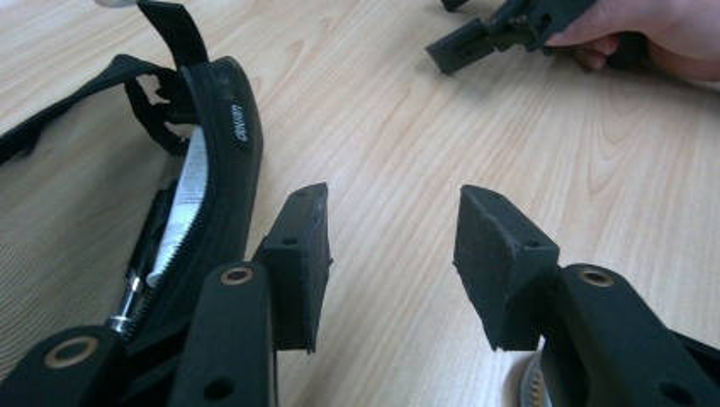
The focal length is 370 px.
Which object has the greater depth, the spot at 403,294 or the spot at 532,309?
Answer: Of the two, the spot at 403,294 and the spot at 532,309, the farther is the spot at 403,294.
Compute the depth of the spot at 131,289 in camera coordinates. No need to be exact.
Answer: The camera is separated from the spot at 131,289 by 163 mm.
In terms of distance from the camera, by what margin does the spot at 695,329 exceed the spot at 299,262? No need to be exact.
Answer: Measured from the camera, the spot at 695,329 sits behind the spot at 299,262 by 93 mm.
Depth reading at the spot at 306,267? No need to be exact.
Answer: The range from the camera to the spot at 306,267 is 79 mm.
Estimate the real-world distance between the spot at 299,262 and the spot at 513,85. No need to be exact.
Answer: Measured point to point, the spot at 299,262 and the spot at 513,85 are 236 mm apart.
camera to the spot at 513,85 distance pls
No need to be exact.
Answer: Along the camera's viewing axis, the spot at 513,85 is 256 mm out.
